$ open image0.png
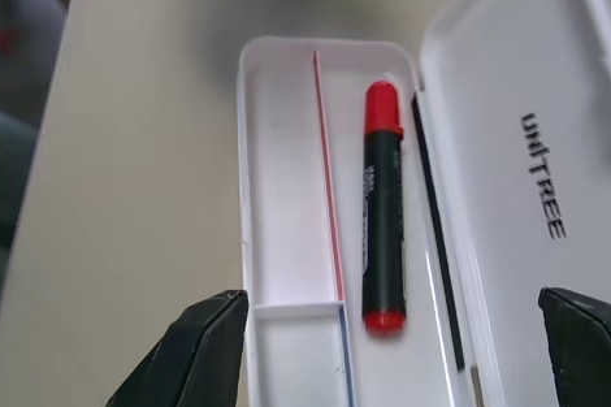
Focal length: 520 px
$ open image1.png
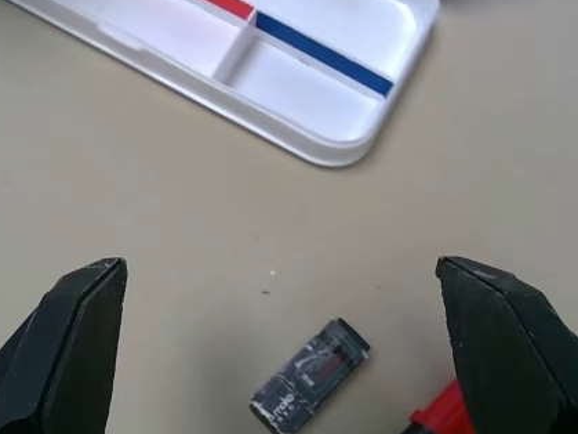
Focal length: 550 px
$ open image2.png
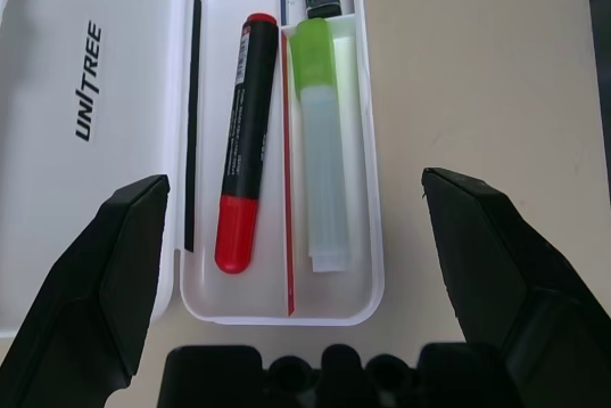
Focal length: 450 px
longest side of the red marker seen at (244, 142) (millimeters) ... 126
